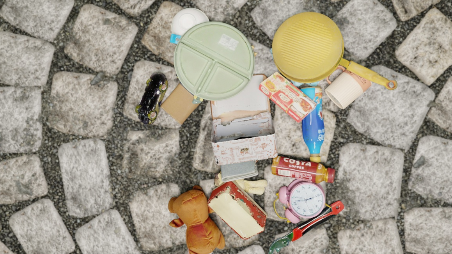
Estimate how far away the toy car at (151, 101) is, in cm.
105.1
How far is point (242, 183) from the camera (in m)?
1.016
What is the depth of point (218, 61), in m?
0.985
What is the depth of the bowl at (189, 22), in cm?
104.4
